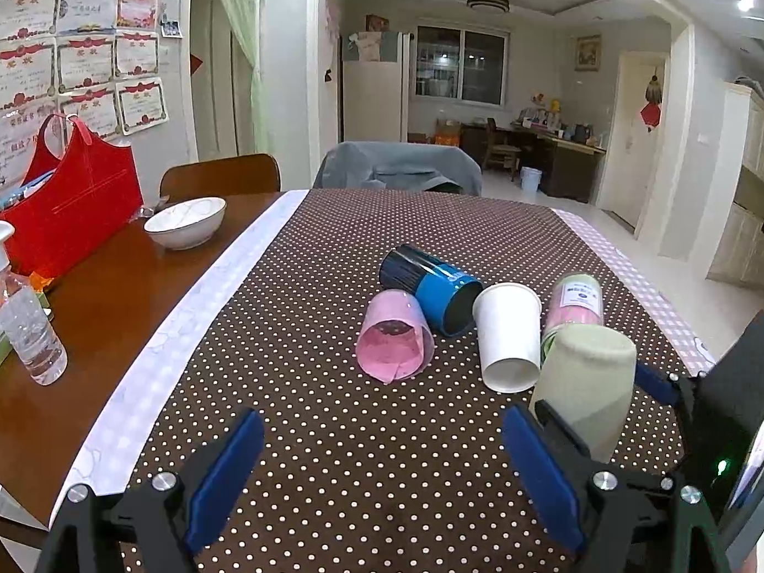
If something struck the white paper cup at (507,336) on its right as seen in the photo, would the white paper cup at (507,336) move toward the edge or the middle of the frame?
the middle
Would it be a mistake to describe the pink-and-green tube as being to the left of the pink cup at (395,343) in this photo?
yes
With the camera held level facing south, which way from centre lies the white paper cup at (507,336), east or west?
west
